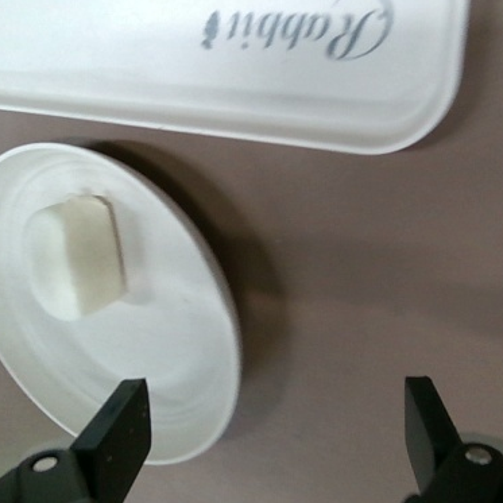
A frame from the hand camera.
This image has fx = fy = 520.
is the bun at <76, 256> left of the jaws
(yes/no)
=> Yes
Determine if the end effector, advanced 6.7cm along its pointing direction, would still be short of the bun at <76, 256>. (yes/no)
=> Yes
